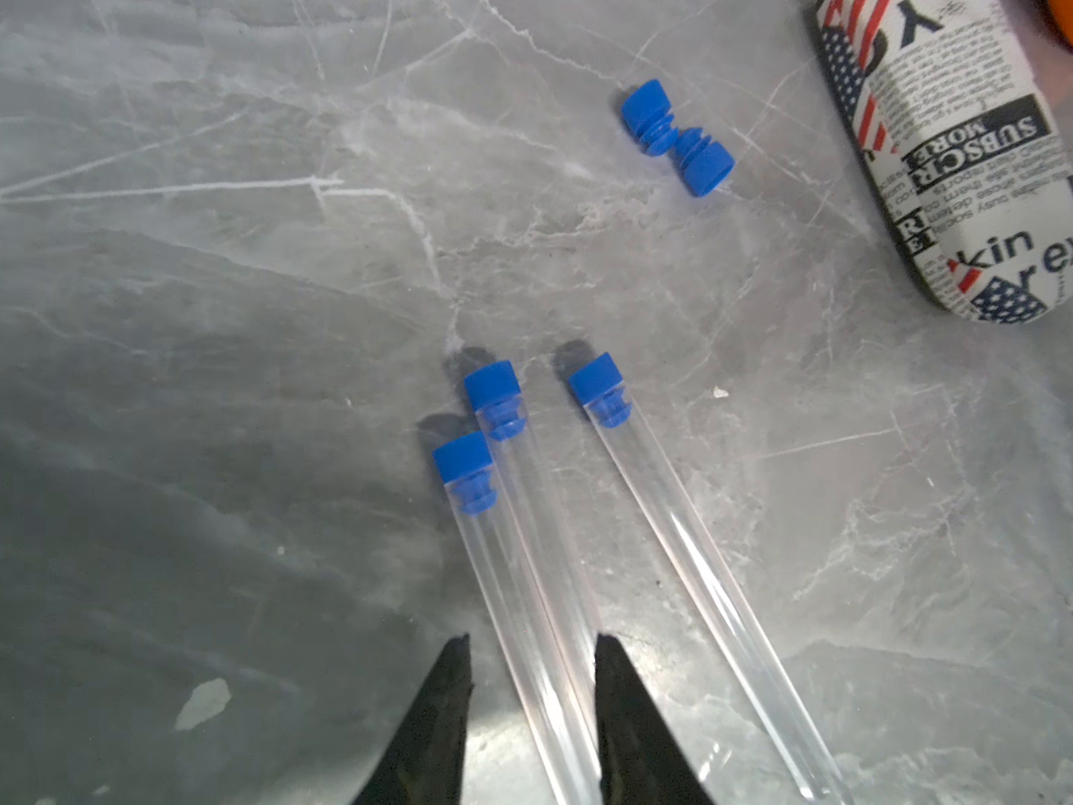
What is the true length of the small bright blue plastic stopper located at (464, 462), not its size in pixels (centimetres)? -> Around 2.1 cm long.
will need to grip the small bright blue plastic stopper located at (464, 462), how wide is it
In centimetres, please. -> Approximately 1.4 cm.
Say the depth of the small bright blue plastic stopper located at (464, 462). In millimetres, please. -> Its depth is about 127 mm.
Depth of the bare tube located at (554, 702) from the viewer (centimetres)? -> I'd say 13.6 cm.
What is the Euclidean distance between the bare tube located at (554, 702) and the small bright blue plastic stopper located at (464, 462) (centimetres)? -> Just about 7.4 cm.
